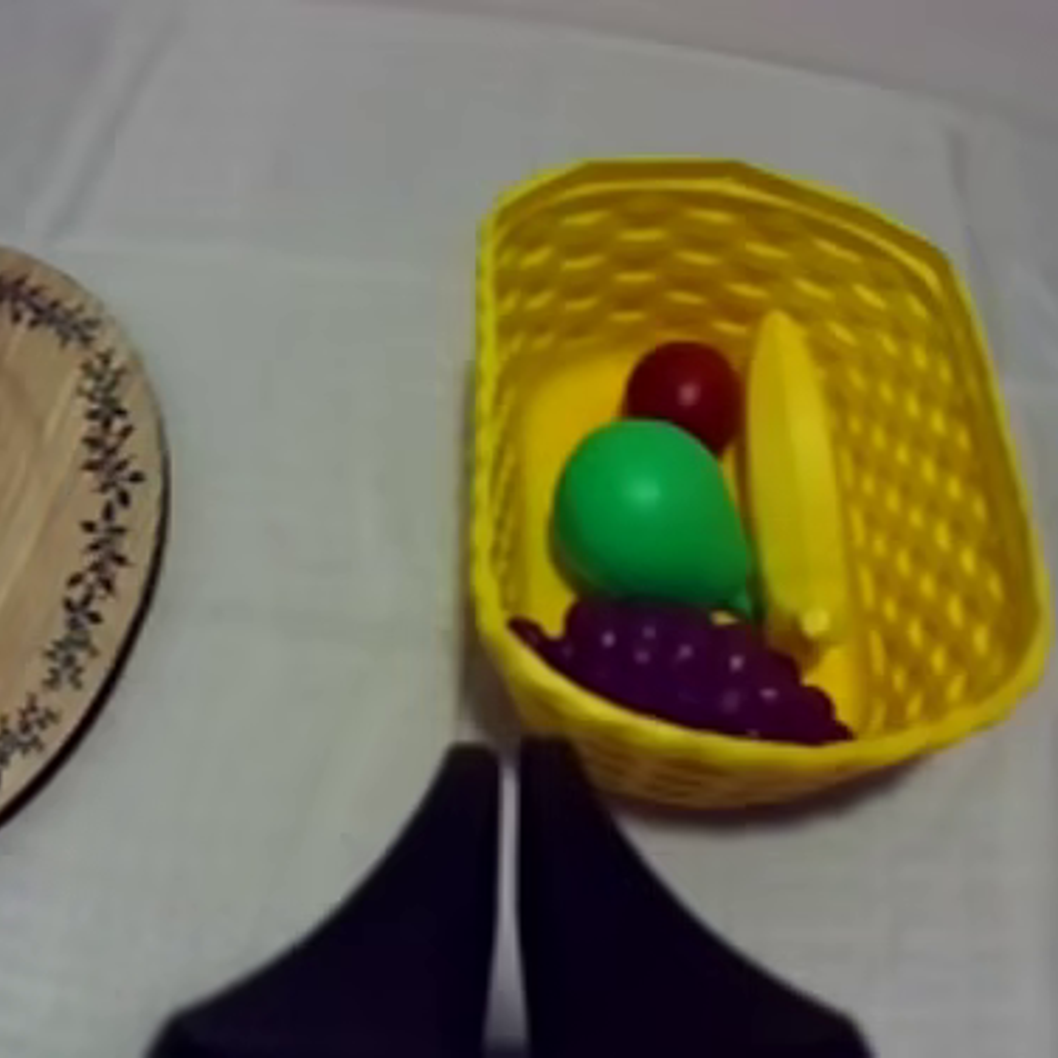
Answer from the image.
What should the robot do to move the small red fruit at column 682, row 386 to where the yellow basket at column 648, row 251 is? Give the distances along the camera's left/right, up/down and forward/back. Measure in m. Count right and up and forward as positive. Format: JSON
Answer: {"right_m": -0.012, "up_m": 0.053, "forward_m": 0.001}
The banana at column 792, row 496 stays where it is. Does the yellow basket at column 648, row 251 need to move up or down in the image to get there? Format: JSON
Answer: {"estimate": "down"}
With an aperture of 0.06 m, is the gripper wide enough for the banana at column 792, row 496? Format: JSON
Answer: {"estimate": true}
